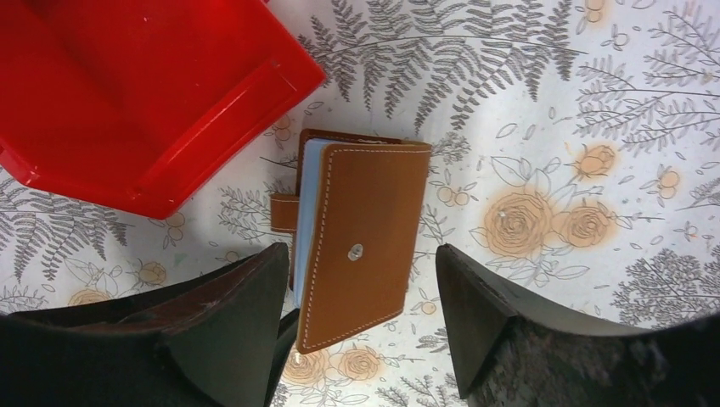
Q1. If one sentence says the red plastic bin at (146, 82) is not left of centre and another says the red plastic bin at (146, 82) is not right of centre, which sentence is wrong, the second or the first?
A1. The first

Q2. Would a gripper starting at the left edge of the image have less or more risk of hitting the red plastic bin at (146, 82) than one at the right edge?
A2. More

